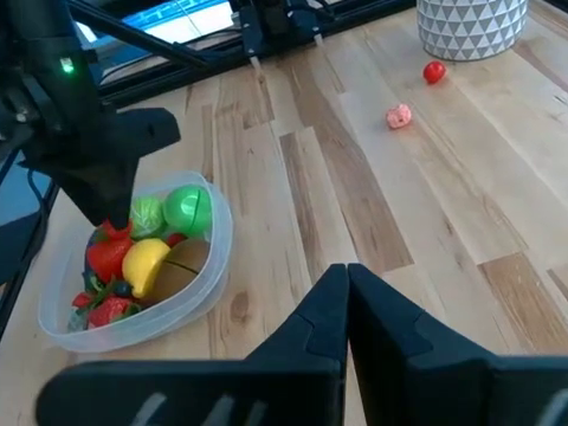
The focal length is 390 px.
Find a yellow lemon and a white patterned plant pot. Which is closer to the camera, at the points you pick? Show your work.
Yellow lemon: at (142, 262), depth ~ 32.9 cm
White patterned plant pot: at (470, 28), depth ~ 45.9 cm
Depths: 32.9 < 45.9
Answer: yellow lemon
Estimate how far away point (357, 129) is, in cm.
45.8
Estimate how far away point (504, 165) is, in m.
0.37
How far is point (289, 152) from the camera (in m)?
0.46
